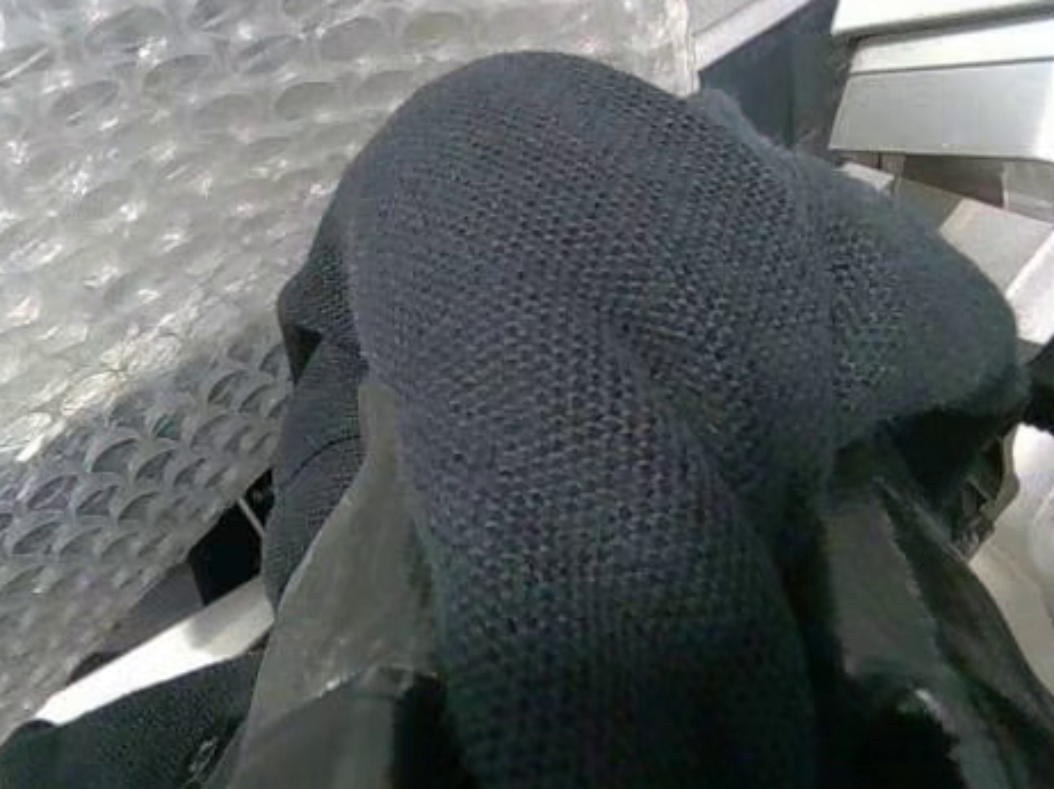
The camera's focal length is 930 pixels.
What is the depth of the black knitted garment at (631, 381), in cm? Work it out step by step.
True size ≈ 4.5 cm
Opposite edges: (458, 736), (751, 138)
Apparent size = √((751 − 458)² + (736 − 138)²) = 666 px
Distance = focal length × true size / apparent size = 930 × 4.5 / 666 = 6.3 cm
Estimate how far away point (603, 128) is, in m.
0.064
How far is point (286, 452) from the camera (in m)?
0.108
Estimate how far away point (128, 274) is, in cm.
12.0
